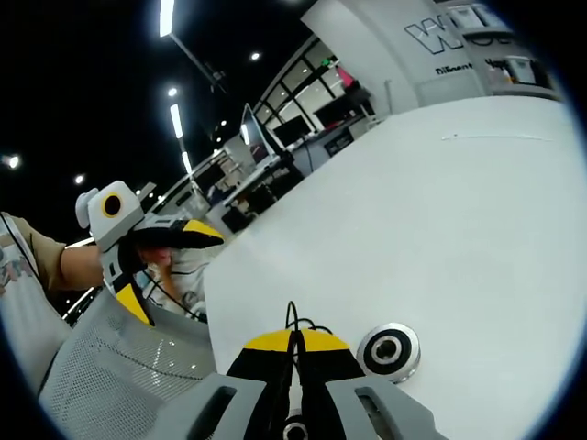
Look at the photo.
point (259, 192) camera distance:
298 centimetres
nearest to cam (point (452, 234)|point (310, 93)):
point (452, 234)
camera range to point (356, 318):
15 centimetres
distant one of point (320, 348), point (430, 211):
point (430, 211)
